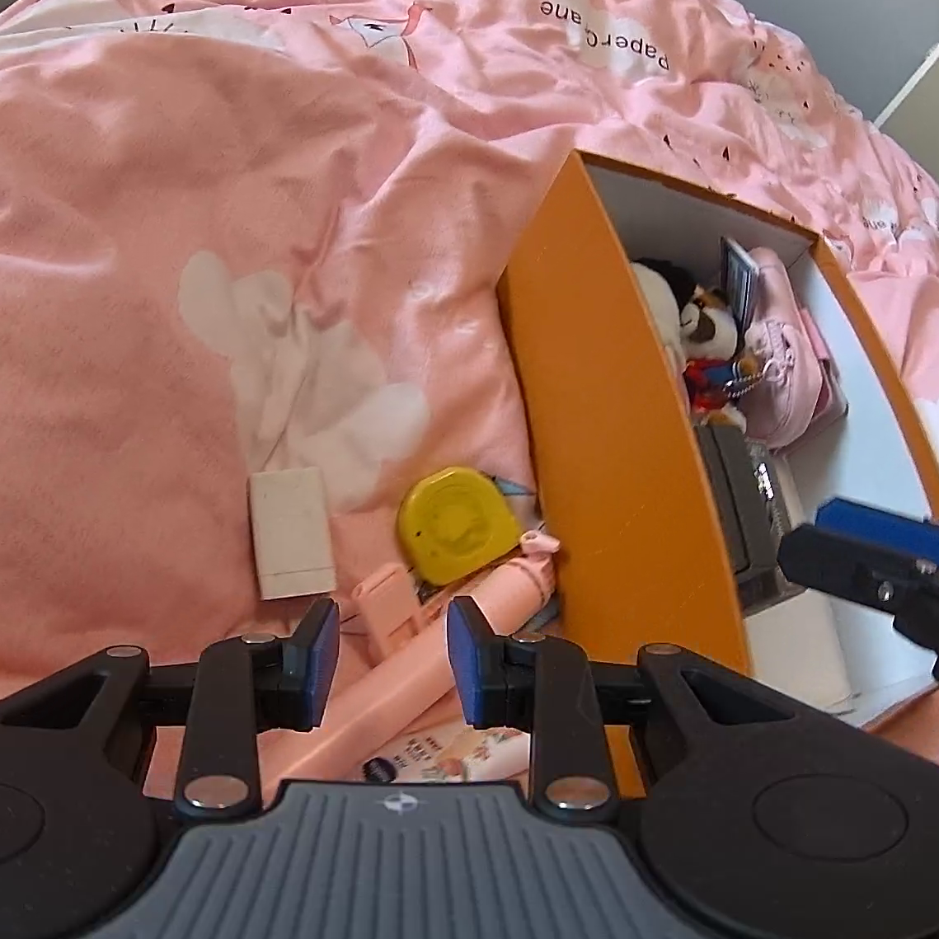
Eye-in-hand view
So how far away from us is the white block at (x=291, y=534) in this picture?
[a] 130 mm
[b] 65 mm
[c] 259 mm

[c] 259 mm

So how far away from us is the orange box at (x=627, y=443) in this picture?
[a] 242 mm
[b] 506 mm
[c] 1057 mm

[a] 242 mm

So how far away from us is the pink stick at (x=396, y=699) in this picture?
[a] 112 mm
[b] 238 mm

[b] 238 mm

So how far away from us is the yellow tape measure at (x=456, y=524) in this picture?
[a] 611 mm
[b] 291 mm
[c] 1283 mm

[b] 291 mm

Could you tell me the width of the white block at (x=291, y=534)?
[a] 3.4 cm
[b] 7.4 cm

[a] 3.4 cm

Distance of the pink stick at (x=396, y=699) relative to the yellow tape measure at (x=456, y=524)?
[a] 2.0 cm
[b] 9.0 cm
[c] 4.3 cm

[b] 9.0 cm

